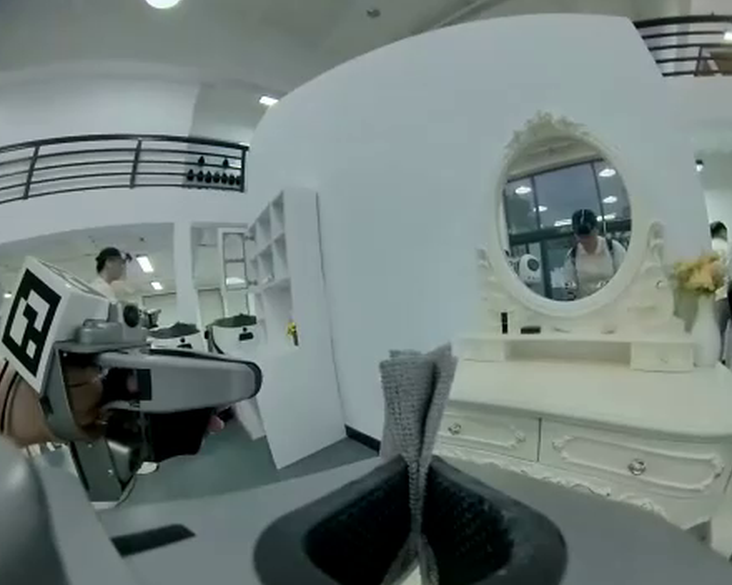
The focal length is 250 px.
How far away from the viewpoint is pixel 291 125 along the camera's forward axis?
2.280m

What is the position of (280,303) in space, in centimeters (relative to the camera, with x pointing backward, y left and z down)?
(-219.7, 73.9, 8.2)

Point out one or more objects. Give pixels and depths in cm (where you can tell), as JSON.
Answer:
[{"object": "cloth", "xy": [415, 404], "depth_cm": 9.5}, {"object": "oval mirror", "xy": [564, 241]}]

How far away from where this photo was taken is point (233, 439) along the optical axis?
1.960 m

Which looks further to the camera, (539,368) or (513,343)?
(513,343)

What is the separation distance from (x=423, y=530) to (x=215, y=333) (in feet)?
10.100

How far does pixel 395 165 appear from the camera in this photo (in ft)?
4.151

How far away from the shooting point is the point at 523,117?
0.746 m

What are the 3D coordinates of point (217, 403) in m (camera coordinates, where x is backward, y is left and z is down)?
(-0.161, 0.108, 0.073)

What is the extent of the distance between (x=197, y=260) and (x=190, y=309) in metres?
0.708

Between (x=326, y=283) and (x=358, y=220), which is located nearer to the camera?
(x=358, y=220)

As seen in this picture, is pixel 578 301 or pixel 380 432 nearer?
pixel 578 301

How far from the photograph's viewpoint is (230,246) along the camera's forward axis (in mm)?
3280

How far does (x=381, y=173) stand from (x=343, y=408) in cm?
160.1

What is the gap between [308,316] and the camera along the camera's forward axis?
1770mm

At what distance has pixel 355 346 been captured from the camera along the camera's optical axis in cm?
160.8

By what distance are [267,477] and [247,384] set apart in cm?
174.6

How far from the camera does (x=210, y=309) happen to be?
3.302 meters
